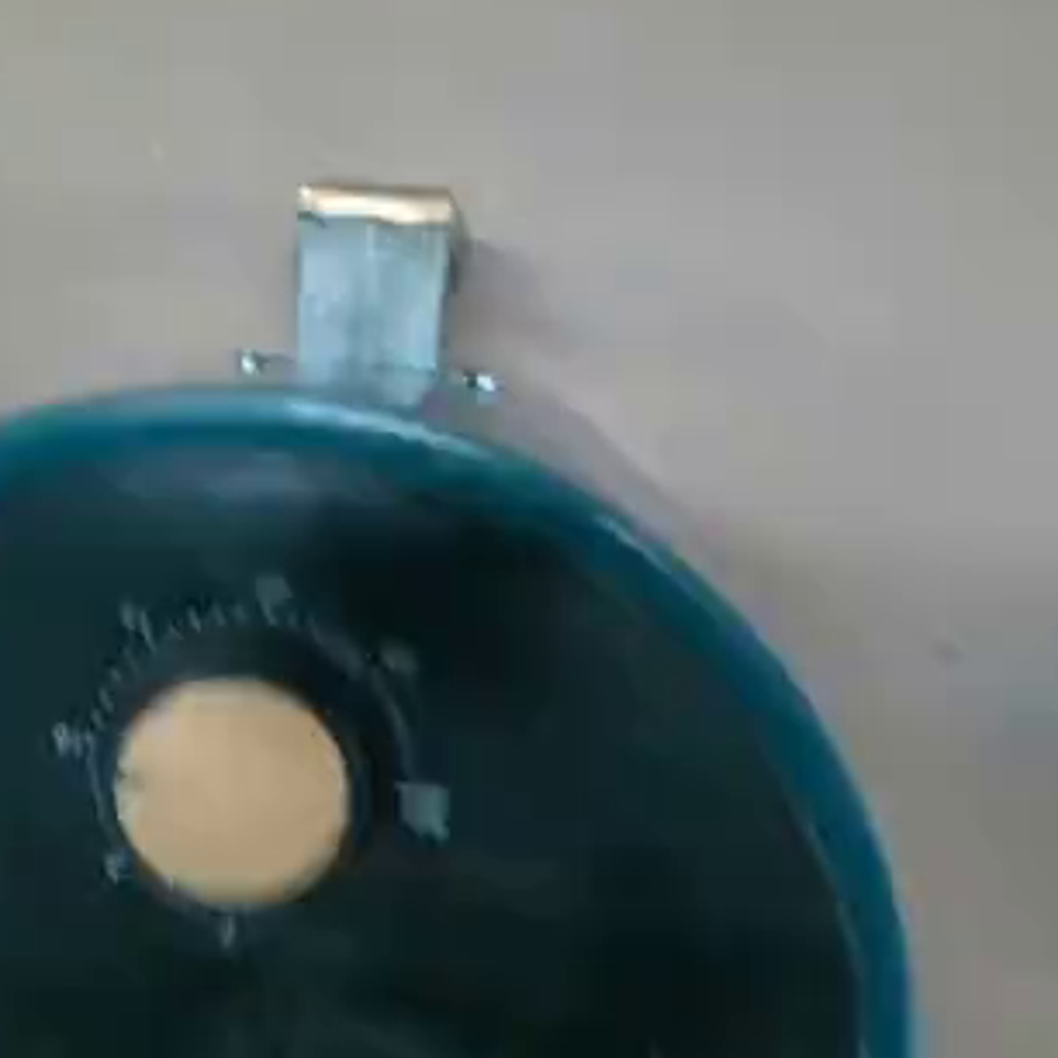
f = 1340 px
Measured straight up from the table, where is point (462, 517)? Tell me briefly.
Measured up from the table, point (462, 517) is at 10.3 inches.
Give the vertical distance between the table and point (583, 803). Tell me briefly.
Relative to the table, the height of point (583, 803) is 10.3 inches.
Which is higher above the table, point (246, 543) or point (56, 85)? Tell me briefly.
The one that's higher is point (246, 543).
